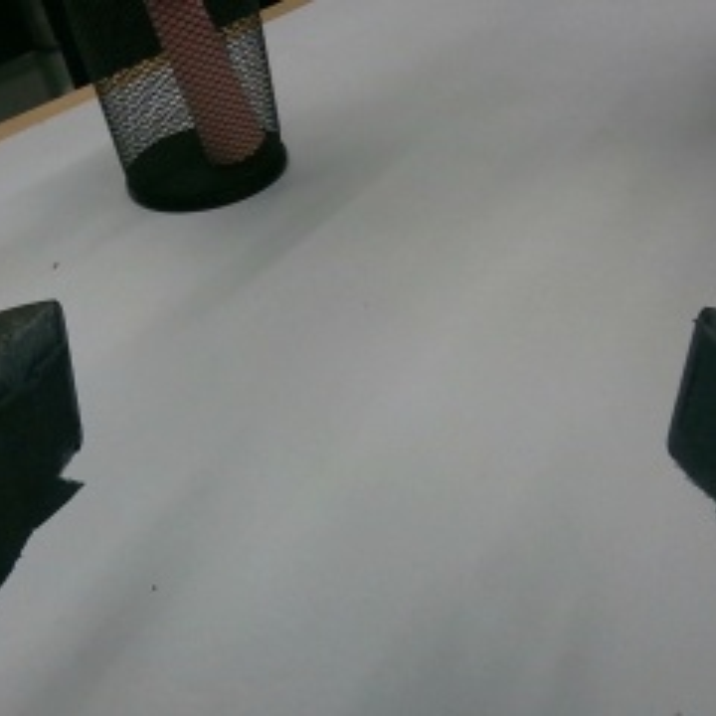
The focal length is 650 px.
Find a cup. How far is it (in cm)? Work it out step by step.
Location: (195, 135)
Edge pixels: (103, 111), (271, 80)
Size in pixels = sqrt((271 - 103)**2 + (111 - 80)**2) = 171 px
Physical size ~ 7.7 cm
Distance = focal length * physical size / size in pixels = 650 * 7.7 / 171 = 29.3 cm
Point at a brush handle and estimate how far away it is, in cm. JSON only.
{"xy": [204, 76], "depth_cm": 27.8}
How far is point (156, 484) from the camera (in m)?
0.182
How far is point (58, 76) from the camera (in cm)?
172.5
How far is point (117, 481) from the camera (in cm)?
18.5
